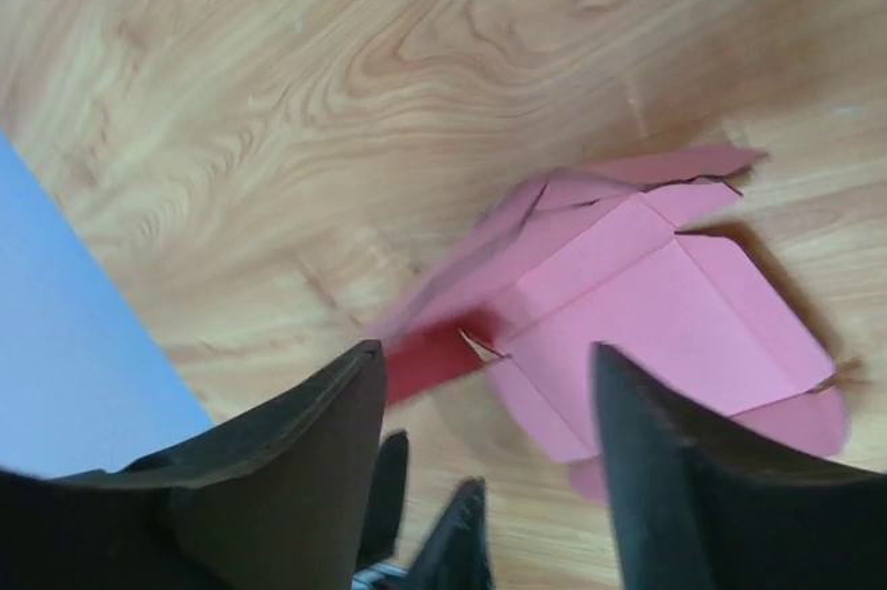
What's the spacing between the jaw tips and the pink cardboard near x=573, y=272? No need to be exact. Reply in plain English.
Right now, the pink cardboard near x=573, y=272 is 0.11 meters from the gripper tips.
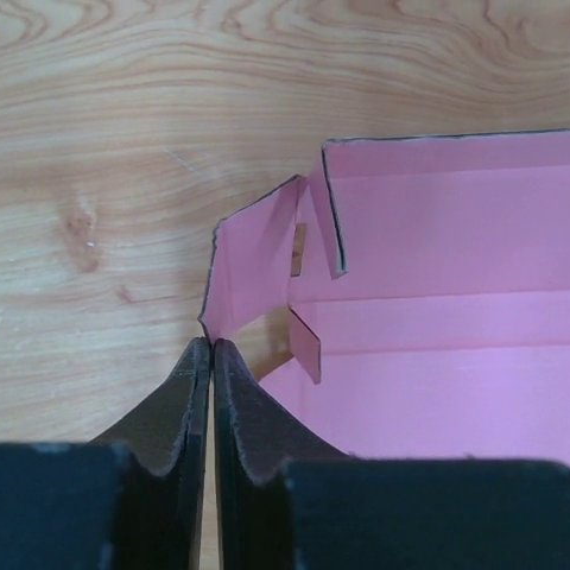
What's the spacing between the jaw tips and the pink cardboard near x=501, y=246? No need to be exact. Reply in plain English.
Right now, the pink cardboard near x=501, y=246 is 0.11 meters from the gripper tips.
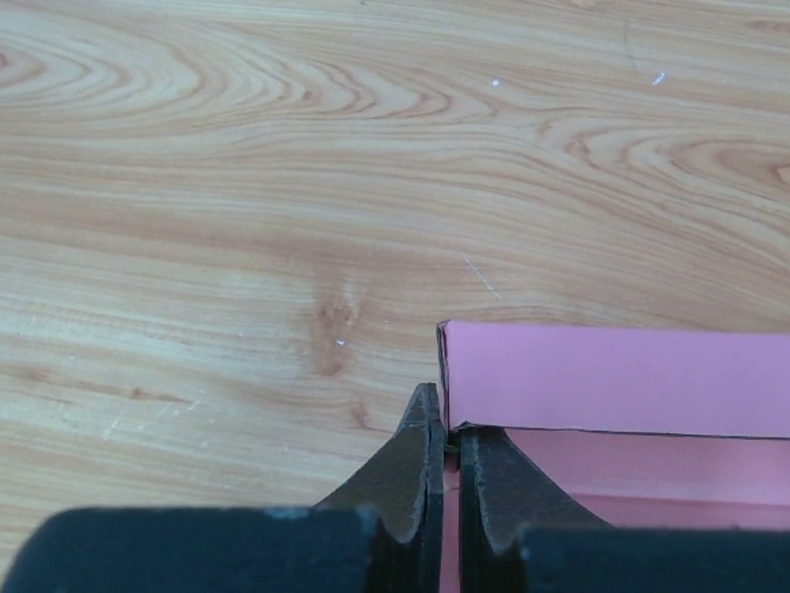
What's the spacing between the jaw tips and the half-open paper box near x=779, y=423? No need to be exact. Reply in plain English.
Right now, the half-open paper box near x=779, y=423 is 0.07 meters from the gripper tips.
